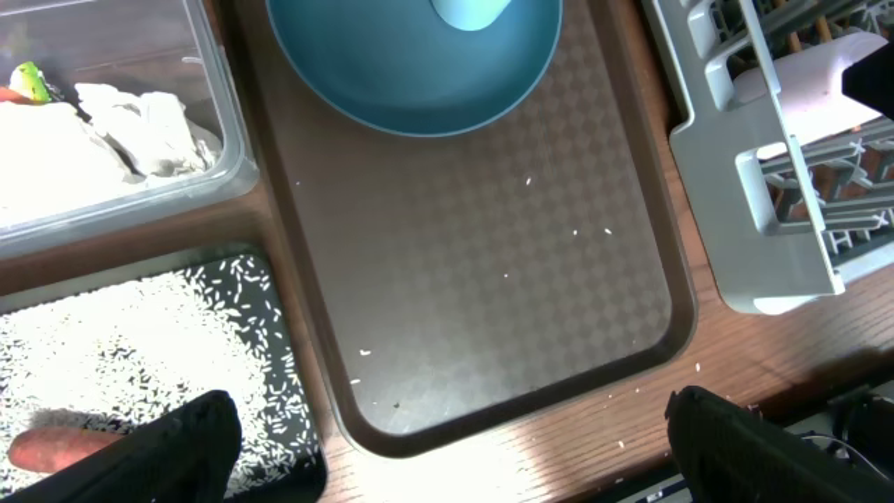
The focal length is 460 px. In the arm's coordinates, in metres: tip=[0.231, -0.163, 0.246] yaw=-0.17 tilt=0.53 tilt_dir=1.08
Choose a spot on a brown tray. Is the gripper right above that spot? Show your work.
Brown tray: pixel (485, 239)
Where the gripper would land: (388, 310)
Gap right in the image ≈ 0.075 m
Gap up in the image ≈ 0.055 m
Image right, in the arm's axes = (cos(yaw), sin(yaw)) = (cos(-0.17), sin(-0.17)) = (0.986, -0.169)
Image up, in the arm's axes = (-sin(yaw), cos(yaw)) = (0.169, 0.986)
Move = gap right × image right + gap up × image up = 0.075 × (0.986, -0.169) + 0.055 × (0.169, 0.986) = (0.083, 0.042) m
Target = tip + move = (0.231, -0.163) + (0.083, 0.042) = (0.314, -0.121) m
Distance to move = √(0.083² + 0.042²) = 0.093 m
Lined up (within 0.02 m)? 0.093 ≥ 0.02, so no
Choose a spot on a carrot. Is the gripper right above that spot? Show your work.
Carrot: pixel (48, 449)
Where the gripper would land: (388, 310)
Gap right in the image ≈ -0.209 m
Gap up in the image ≈ -0.082 m
Image right, in the arm's axes = (cos(yaw), sin(yaw)) = (cos(-0.17), sin(-0.17)) = (0.986, -0.169)
Image up, in the arm's axes = (-sin(yaw), cos(yaw)) = (0.169, 0.986)
Move = gap right × image right + gap up × image up = -0.209 × (0.986, -0.169) + (-0.082) × (0.169, 0.986) = (-0.220, -0.046) m
Target = tip + move = (0.231, -0.163) + (-0.220, -0.046) = (0.011, -0.209) m
Distance to move = √((-0.220)² + (-0.046)²) = 0.225 m
Lined up (within 0.02 m)? 0.225 ≥ 0.02, so no
